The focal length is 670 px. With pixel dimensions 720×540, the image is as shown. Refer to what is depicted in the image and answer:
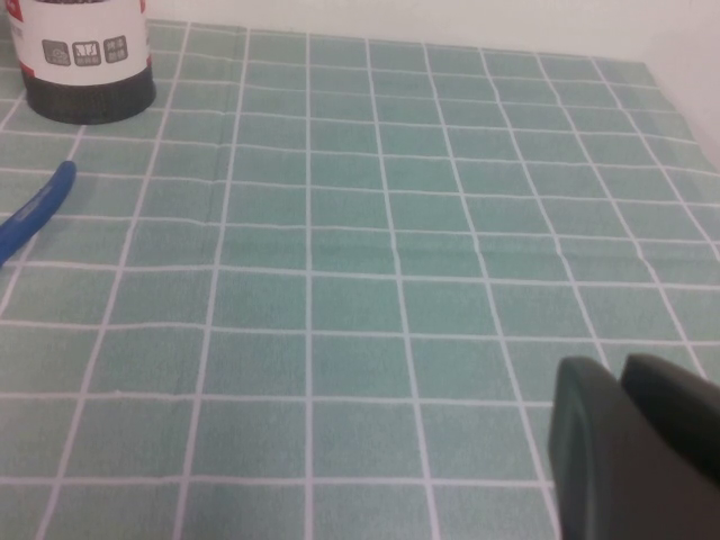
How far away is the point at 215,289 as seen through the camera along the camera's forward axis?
0.329 meters

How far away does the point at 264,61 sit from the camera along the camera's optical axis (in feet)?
1.697

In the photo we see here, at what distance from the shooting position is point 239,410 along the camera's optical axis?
27.9 cm

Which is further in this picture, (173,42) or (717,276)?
(173,42)

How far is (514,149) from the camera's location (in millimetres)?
460

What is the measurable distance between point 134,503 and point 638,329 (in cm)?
24.8

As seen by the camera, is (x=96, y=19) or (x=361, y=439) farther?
(x=96, y=19)

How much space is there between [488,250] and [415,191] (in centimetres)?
6.3

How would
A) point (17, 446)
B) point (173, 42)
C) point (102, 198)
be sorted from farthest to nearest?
point (173, 42)
point (102, 198)
point (17, 446)

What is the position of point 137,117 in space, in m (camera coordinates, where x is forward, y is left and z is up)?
(0.434, 0.135, 0.102)

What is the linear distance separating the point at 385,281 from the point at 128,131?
0.196 meters

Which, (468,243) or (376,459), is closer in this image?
(376,459)

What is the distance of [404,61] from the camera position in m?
0.542

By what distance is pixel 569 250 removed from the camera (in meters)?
0.383

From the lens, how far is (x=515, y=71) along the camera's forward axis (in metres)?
0.552

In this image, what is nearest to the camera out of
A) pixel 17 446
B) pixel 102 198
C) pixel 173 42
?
pixel 17 446

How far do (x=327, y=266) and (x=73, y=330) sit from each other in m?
0.124

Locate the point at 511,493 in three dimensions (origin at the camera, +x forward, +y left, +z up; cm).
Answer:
(26.5, -6.3, -8.4)

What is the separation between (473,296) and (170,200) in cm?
17.4

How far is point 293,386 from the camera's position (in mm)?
291

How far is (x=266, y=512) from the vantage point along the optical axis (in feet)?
0.811

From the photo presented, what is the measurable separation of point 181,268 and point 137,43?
0.160 meters

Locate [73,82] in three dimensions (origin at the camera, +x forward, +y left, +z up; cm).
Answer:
(40.1, 16.2, 11.4)
